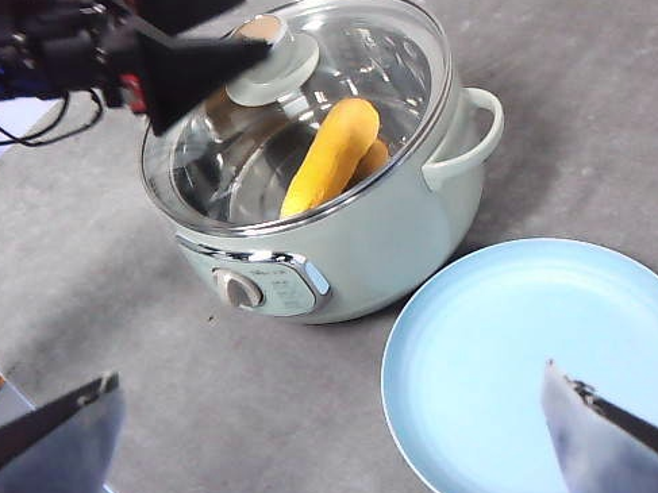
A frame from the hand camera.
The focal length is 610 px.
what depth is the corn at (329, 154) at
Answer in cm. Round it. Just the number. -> 48
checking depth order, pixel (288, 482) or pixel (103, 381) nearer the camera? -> pixel (103, 381)
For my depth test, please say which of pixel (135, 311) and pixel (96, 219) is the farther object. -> pixel (96, 219)
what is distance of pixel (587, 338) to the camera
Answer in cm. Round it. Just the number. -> 40
